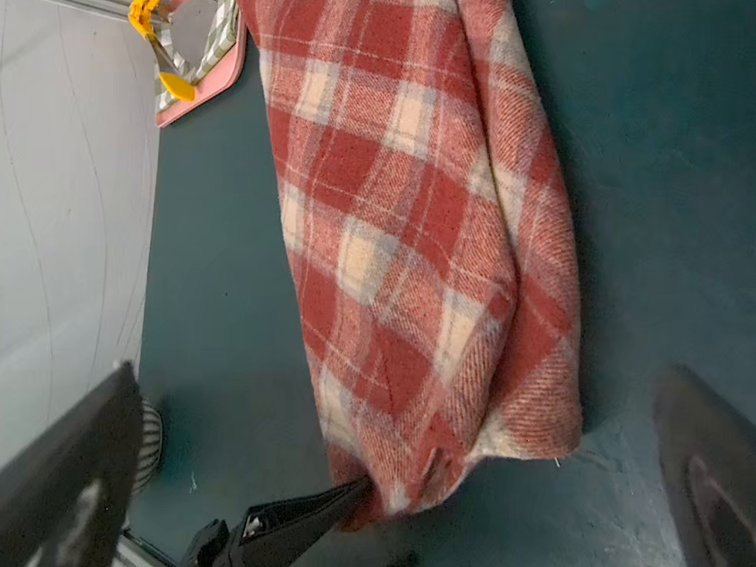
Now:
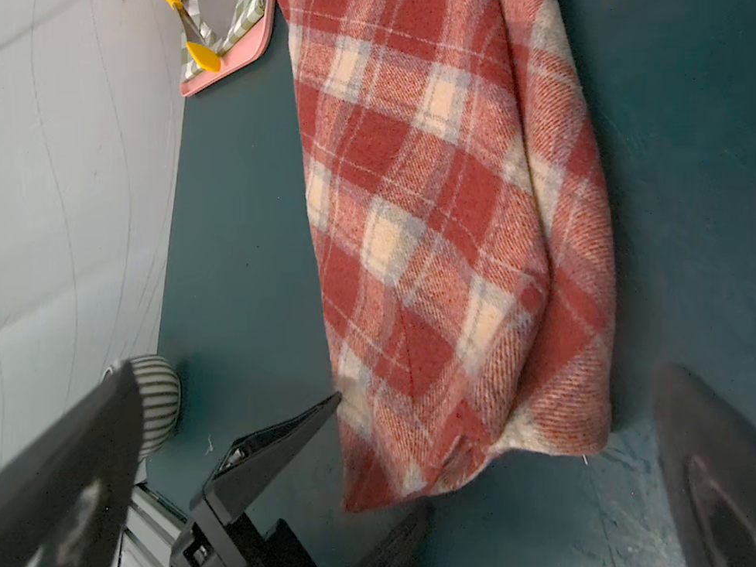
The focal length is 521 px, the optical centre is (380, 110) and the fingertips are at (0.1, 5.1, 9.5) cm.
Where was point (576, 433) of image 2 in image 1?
[546, 436]
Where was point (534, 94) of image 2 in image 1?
[495, 107]
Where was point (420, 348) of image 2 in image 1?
[398, 364]
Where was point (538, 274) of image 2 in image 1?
[505, 282]
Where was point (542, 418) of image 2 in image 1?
[512, 424]
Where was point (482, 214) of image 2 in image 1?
[451, 227]
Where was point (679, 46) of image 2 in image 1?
[628, 54]
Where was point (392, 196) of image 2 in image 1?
[365, 214]
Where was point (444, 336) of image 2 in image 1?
[421, 351]
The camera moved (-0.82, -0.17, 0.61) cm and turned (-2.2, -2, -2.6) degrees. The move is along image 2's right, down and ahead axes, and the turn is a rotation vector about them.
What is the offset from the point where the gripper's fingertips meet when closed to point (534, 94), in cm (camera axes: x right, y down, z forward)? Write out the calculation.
Same point in image 1: (495, 107)
Lens distortion: small
Without the rotation = (495, 107) rotated by (2.2, 2, 2.6) degrees = (515, 93)
Parallax in x = 515 - 534 = -19 px
Pixels from centre = 515 - 380 = 135 px
Depth = (focal length * move right - pixels from centre * move ahead) / parallax = (521 * (-0.82) - 135 * 0.61) / (-19) = (-427.22 - 82.35) / (-19) = -509.57 / (-19) = 26.8 cm
Right of the camera = (x - centre x) * depth / focal length = (534 - 380) * 26.8 / 521 = 7.9 cm
Down from the camera = (y - centre y) * depth / focal length = (94 - 110) * 26.8 / 521 = -0.8 cm
From the fingertips = (right, down, depth) - fingertips = (7.9, -0.8, 26.8) - (0.1, 5.1, 9.5) = (7.8, -5.9, 17.3) cm
Would closing now pinch that exact spot? no
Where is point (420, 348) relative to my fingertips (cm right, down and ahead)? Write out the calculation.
Same point in image 1: (398, 364)
Lens distortion: small
Without the rotation = (398, 364) rotated by (2.2, 2, 2.6) degrees = (405, 341)
Parallax in x = 405 - 420 = -15 px
Pixels from centre = 405 - 380 = 25 px
Depth = (focal length * move right - pixels from centre * move ahead) / parallax = (521 * (-0.82) - 25 * 0.61) / (-15) = (-427.22 - 15.25) / (-15) = -442.47 / (-15) = 29.5 cm
Right of the camera ~ 2.3 cm
Down from the camera ~ 12.6 cm
From the fingertips = (right, down, depth) - fingertips = (2.3, 12.6, 29.5) - (0.1, 5.1, 9.5) = (2.2, 7.5, 20.0) cm
Would closing now pinch that exact spot? no
